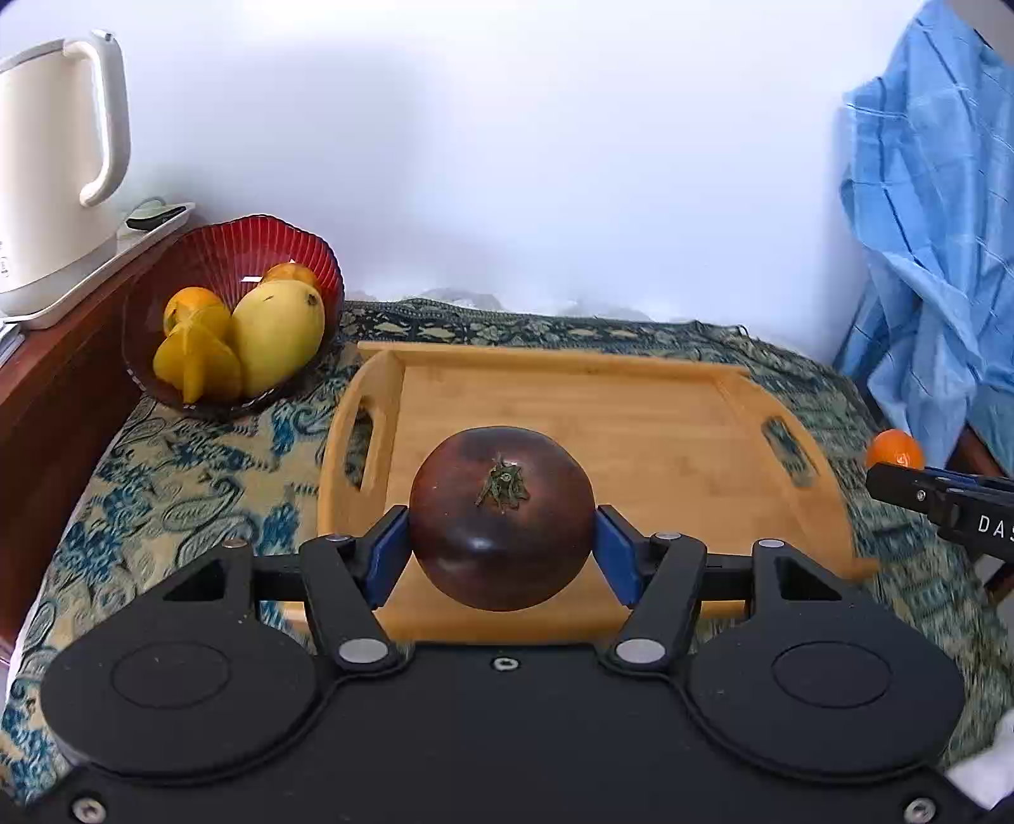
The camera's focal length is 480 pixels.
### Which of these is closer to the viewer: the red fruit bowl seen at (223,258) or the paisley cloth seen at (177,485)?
paisley cloth

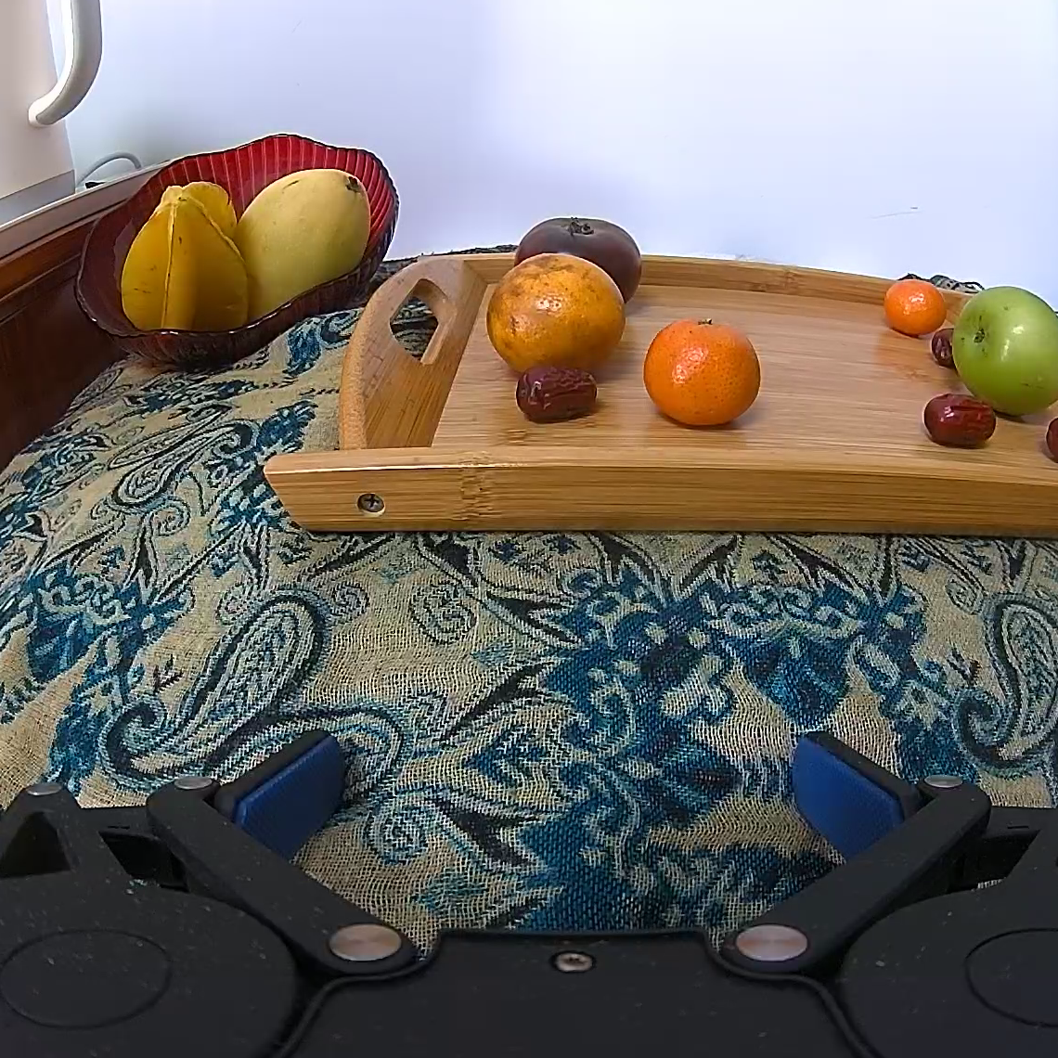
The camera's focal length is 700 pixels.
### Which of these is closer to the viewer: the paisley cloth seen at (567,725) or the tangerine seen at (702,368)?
paisley cloth

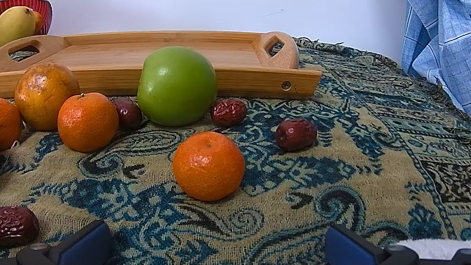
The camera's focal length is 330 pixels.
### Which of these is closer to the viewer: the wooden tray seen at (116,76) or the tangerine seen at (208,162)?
tangerine

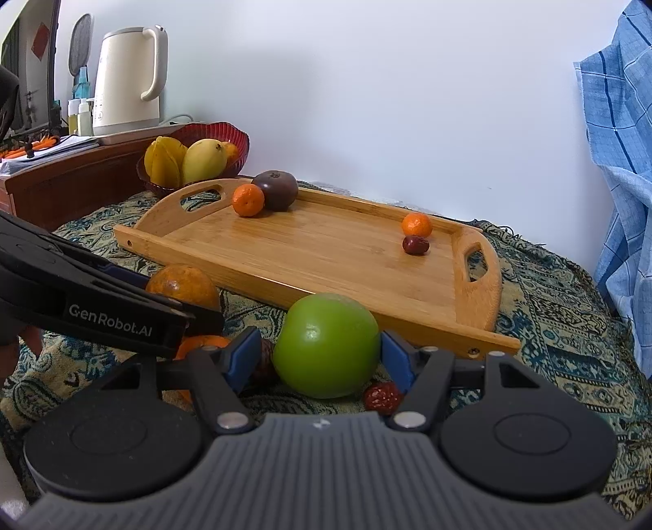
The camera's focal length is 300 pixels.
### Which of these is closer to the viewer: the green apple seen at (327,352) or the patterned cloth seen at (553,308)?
green apple

